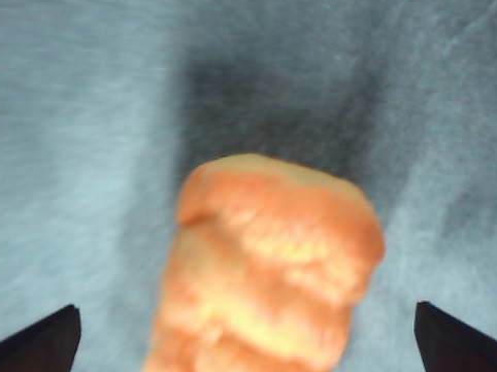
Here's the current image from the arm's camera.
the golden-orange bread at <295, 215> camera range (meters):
0.11
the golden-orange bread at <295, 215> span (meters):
0.05
